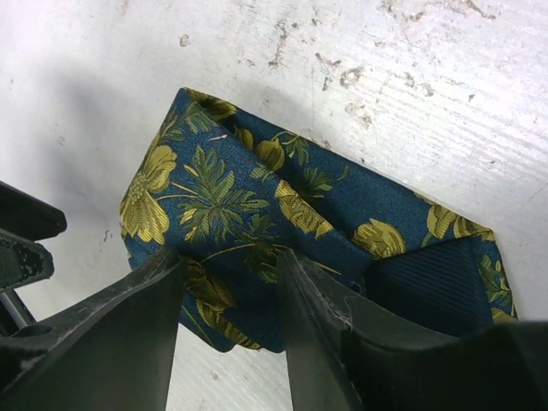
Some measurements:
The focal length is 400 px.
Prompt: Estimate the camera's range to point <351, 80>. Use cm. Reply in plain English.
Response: Seen from the camera, point <351, 80> lies at a depth of 17.4 centimetres.

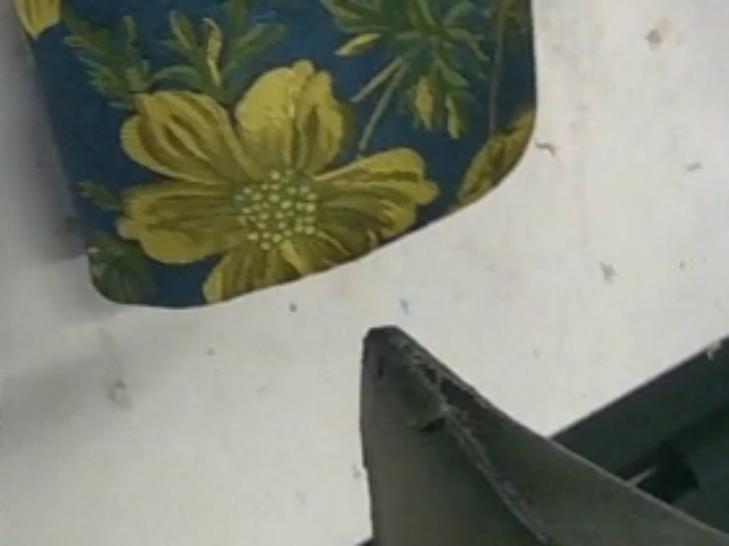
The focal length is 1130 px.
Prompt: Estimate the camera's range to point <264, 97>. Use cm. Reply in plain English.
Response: Seen from the camera, point <264, 97> lies at a depth of 17.3 centimetres.

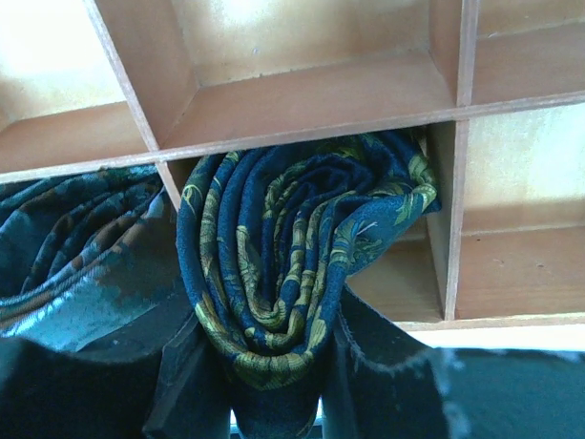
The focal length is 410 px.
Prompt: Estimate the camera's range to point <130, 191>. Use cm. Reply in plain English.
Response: Seen from the camera, point <130, 191> lies at a depth of 16.8 centimetres.

